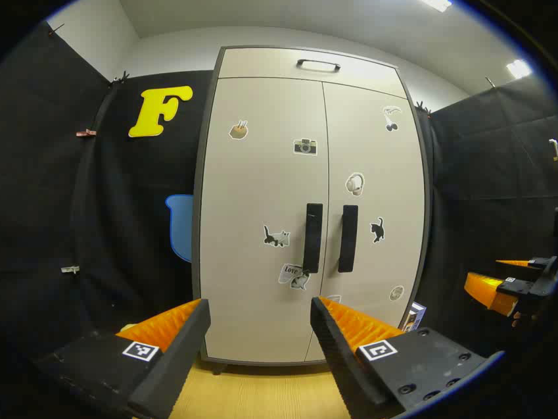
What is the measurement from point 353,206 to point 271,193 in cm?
16.0

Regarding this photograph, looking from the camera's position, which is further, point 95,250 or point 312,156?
point 95,250

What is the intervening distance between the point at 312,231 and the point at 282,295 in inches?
6.73

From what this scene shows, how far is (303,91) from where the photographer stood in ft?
1.383

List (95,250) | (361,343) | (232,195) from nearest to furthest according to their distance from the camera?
(361,343) → (232,195) → (95,250)

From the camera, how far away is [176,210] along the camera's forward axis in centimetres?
76.7

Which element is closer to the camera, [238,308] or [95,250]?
[238,308]

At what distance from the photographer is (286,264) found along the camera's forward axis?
16.21 inches

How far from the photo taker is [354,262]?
1.340 feet

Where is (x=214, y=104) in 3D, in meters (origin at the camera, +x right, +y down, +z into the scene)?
(-0.140, -0.268, 0.403)

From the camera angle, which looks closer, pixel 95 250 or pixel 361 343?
pixel 361 343

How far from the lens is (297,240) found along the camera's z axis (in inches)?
16.25

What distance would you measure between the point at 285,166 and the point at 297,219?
0.121m

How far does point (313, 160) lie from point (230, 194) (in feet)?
0.610

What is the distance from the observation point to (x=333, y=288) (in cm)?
41.0

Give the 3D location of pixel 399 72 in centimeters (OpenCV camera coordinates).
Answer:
(39.3, -47.0, 44.0)

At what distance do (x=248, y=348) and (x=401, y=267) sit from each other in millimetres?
424

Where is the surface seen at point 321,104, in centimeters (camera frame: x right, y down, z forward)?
(10.3, -27.2, 42.3)

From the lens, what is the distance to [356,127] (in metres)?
0.423

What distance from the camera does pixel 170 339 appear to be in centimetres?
8.0

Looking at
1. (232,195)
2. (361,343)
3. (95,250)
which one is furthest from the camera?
(95,250)

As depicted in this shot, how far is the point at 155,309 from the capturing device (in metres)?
0.766

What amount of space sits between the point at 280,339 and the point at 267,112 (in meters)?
0.589
